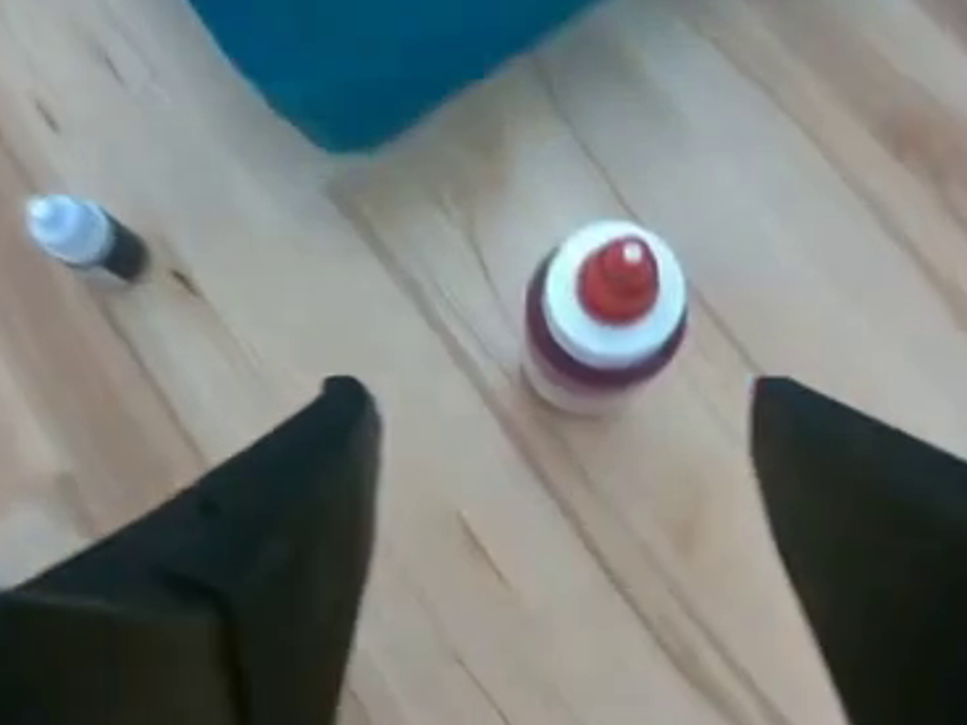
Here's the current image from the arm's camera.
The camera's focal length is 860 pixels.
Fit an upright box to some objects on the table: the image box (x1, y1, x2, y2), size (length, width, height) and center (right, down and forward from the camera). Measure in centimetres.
white bottle with red cap: [523, 221, 688, 415], [3.3, 3.0, 10.0], [2.6, -0.5, 20.9] cm
small dropper bottle: [26, 194, 150, 284], [1.6, 1.6, 4.6], [-11.2, -3.4, 24.5] cm

